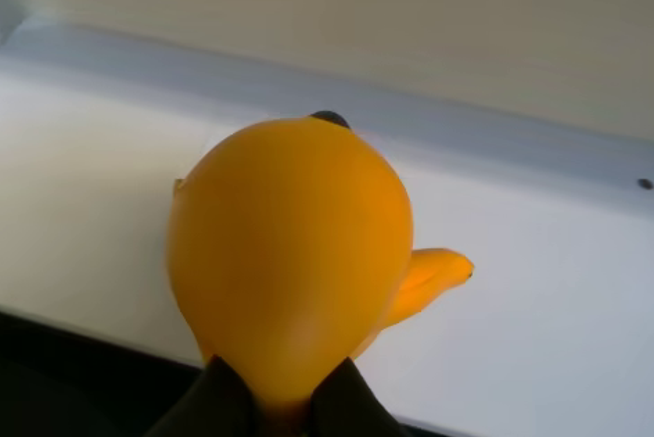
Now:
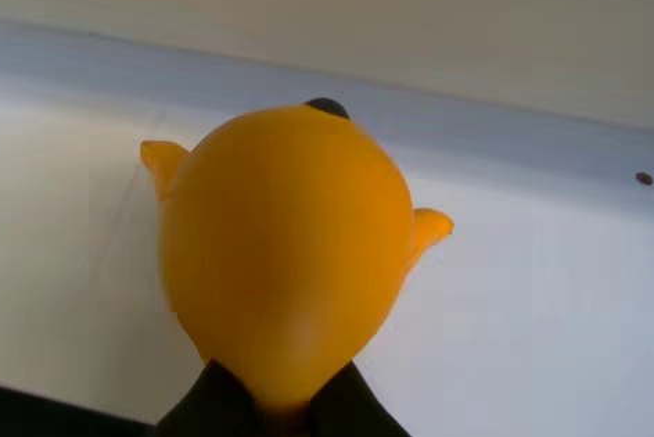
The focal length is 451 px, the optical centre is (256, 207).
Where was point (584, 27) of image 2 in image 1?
[594, 47]
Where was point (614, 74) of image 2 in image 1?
[620, 90]
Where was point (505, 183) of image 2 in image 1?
[521, 182]
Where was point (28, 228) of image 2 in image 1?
[104, 201]
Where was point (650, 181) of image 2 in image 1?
[651, 186]
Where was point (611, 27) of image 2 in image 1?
[618, 48]
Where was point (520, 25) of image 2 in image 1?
[538, 44]
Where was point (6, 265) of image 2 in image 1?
[86, 232]
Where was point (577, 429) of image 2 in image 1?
[582, 389]
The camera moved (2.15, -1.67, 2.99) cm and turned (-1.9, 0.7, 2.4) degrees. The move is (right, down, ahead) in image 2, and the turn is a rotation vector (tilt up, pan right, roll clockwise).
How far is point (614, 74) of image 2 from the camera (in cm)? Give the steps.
In image 1: (620, 90)
Lens distortion: small
With the camera's turn undone = (620, 90) rotated by (1.9, -0.7, -2.4) degrees = (609, 60)
Parallax in y = 60 - 74 = -14 px
Pixels from centre = 60 - 207 = -147 px
Depth = (focal length * move down - pixels from centre * move ahead) / parallax = (451 * (-1.67) - (-147) * 2.99) / (-14) = (-753.17 - (-439.53)) / (-14) = -313.64 / (-14) = 22.4 cm
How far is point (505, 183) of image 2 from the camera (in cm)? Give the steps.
In image 1: (521, 182)
Lens distortion: small
With the camera's turn undone = (521, 182) rotated by (1.9, -0.7, -2.4) degrees = (513, 156)
Parallax in y = 156 - 183 = -27 px
Pixels from centre = 156 - 207 = -51 px
Depth = (focal length * move down - pixels from centre * move ahead) / parallax = (451 * (-1.67) - (-51) * 2.99) / (-27) = (-753.17 - (-152.49)) / (-27) = -600.68 / (-27) = 22.2 cm
